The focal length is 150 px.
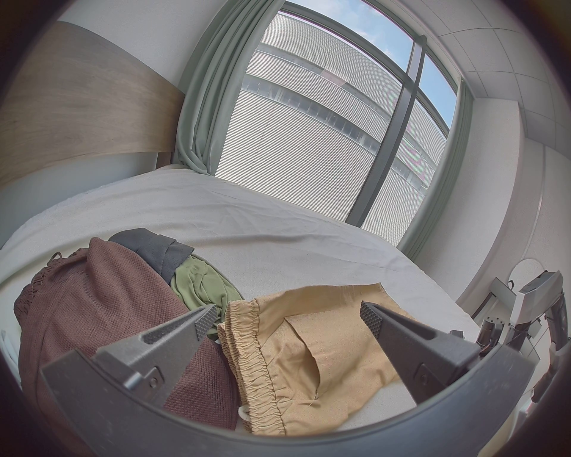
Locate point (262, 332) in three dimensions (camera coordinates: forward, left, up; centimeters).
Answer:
(15.2, 2.5, -11.7)

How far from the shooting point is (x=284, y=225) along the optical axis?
0.64 m

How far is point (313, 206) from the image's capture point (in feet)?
4.43

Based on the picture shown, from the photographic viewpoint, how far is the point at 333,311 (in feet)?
0.82

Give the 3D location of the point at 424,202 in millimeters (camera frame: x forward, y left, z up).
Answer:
(1342, -1555, 290)

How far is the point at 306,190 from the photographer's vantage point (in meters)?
1.27

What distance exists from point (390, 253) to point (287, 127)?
117.9 cm

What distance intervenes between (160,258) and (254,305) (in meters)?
0.15

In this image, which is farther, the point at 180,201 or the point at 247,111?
the point at 247,111

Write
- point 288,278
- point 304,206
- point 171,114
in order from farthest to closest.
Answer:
point 304,206
point 171,114
point 288,278

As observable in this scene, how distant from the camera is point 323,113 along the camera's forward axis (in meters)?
1.01

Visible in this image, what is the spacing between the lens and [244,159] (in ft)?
3.45

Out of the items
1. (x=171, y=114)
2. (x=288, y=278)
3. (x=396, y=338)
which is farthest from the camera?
(x=171, y=114)

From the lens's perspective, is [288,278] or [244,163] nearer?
[288,278]

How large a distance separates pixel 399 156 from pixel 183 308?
5.840 ft

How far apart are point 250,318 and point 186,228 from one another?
0.30 m

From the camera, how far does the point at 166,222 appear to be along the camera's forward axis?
12.90 inches

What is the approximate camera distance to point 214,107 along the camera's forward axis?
29.28 inches

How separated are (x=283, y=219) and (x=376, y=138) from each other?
1.26m

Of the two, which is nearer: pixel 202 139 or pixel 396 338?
pixel 396 338

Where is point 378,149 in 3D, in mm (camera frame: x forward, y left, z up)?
(1229, -888, 756)

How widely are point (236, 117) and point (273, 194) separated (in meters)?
0.64

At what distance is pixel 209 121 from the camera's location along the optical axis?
782 millimetres
